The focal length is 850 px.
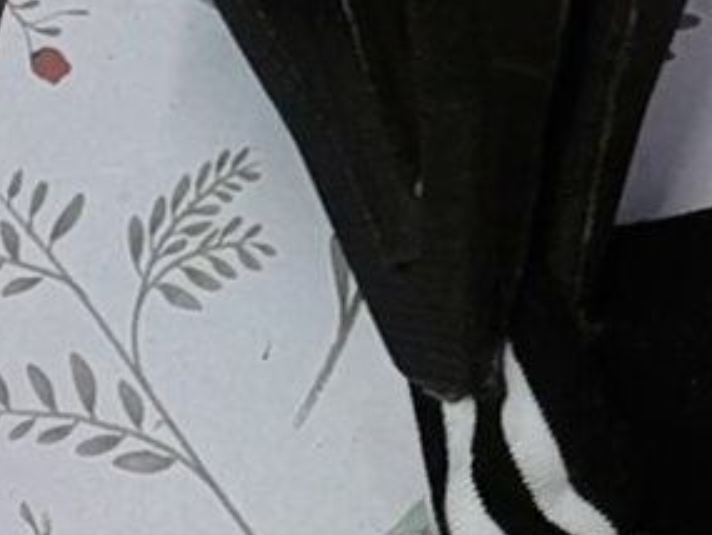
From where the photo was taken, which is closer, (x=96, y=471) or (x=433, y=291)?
(x=433, y=291)

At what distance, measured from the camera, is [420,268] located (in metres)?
0.093

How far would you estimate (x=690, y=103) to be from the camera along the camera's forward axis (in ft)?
0.405

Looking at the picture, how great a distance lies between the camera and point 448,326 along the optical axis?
0.305ft

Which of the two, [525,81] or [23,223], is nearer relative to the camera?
[525,81]

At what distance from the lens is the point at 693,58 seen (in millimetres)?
126

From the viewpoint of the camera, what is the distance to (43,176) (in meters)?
0.129

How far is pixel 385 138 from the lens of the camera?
0.329 ft

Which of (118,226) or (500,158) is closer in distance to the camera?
(500,158)

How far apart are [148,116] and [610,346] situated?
3.05 inches

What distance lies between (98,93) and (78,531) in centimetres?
6.7

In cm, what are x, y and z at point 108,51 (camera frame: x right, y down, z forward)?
(-4.2, -3.4, 13.5)

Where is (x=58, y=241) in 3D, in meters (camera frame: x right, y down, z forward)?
(-0.045, -0.003, 0.125)

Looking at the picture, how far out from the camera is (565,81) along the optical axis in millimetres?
90

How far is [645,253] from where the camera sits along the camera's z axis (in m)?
0.113

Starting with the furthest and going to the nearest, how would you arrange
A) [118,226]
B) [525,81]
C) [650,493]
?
[118,226] → [650,493] → [525,81]

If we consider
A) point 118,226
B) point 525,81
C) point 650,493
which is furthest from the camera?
point 118,226

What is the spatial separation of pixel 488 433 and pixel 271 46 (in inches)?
2.04

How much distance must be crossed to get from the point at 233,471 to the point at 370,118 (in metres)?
0.050

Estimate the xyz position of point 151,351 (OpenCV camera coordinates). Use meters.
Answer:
(-0.029, 0.012, 0.119)

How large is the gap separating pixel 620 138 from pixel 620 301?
2.9cm

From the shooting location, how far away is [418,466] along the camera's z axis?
0.111m

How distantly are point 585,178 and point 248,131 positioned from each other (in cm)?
5.7
